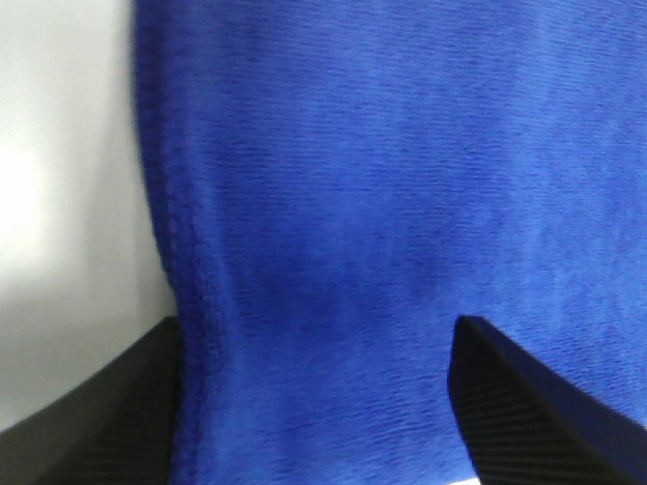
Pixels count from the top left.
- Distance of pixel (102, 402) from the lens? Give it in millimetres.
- 82 millimetres
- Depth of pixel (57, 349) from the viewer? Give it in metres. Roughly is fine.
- 0.11 metres
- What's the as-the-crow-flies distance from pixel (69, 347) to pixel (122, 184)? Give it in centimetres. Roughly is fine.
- 4 centimetres
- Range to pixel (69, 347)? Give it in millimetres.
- 113 millimetres
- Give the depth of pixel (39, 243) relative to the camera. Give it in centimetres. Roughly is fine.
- 11 centimetres
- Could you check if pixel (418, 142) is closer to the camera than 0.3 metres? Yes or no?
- Yes
